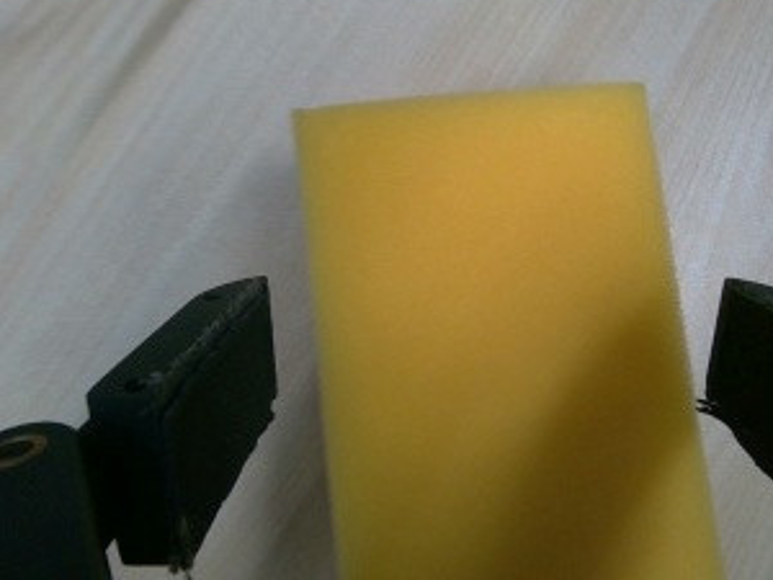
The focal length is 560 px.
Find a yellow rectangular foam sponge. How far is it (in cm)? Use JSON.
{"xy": [496, 336], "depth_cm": 10.1}
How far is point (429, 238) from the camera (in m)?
0.10
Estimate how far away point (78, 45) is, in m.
0.13
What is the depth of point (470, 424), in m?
0.10
